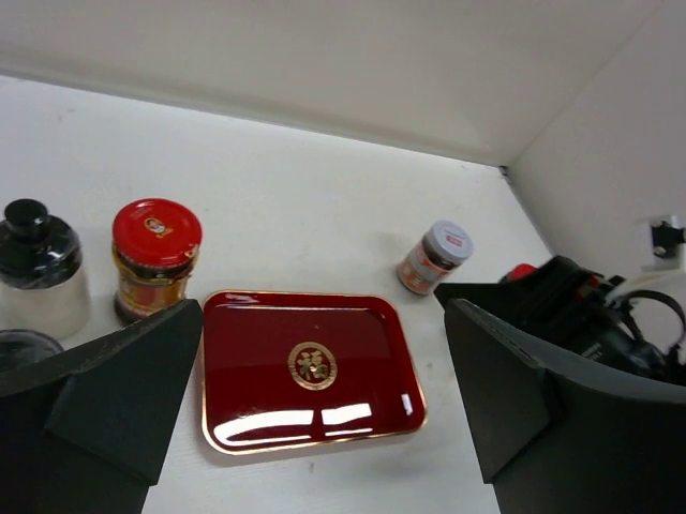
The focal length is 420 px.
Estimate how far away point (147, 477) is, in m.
0.109
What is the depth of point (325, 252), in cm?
56.5
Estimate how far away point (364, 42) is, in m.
0.622
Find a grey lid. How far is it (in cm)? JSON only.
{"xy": [448, 240], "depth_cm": 52.7}
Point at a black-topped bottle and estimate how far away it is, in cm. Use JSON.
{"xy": [44, 289], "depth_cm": 31.2}
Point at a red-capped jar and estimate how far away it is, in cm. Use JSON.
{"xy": [155, 232], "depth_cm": 32.0}
